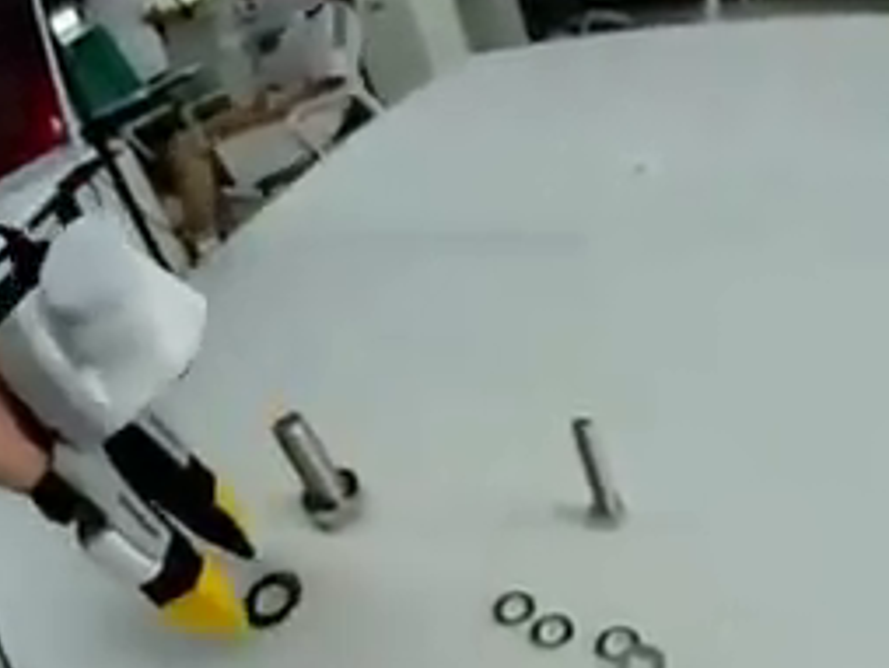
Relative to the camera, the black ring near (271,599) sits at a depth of 0.376 m.
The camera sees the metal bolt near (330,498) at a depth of 0.394 m.
